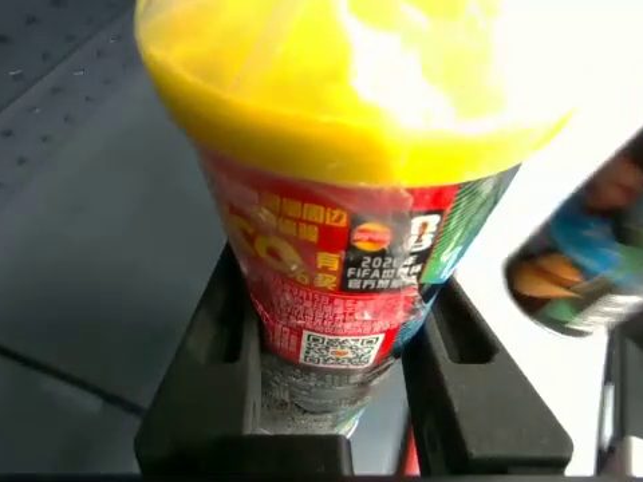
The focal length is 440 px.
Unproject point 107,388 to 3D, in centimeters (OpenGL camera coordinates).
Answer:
(-11.5, -8.0, -22.9)

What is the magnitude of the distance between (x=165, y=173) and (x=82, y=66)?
0.112m

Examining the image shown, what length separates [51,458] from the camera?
20.7cm

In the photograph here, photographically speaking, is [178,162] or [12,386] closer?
[12,386]

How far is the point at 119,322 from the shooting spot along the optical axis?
251 millimetres

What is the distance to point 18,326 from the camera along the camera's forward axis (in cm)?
23.9

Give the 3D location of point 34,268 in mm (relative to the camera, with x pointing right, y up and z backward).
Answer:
(-176, -17, -260)

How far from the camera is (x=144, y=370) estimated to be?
238mm

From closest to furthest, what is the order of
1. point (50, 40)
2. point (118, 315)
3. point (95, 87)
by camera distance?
point (118, 315) → point (50, 40) → point (95, 87)

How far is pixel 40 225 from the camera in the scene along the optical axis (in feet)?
0.914

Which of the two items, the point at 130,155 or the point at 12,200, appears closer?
the point at 12,200

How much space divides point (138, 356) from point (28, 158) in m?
0.174

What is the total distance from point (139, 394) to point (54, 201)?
15.2cm

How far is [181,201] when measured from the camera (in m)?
0.310

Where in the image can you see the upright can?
[347,255]

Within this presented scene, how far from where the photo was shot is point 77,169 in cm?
31.3

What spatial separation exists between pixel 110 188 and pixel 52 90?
3.35 inches

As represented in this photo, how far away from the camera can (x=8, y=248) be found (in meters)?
0.264
